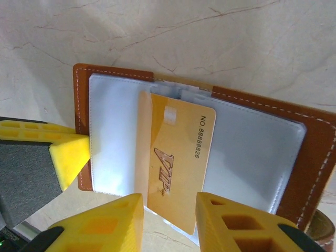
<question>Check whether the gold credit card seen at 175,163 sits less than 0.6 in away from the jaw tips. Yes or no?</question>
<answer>No</answer>
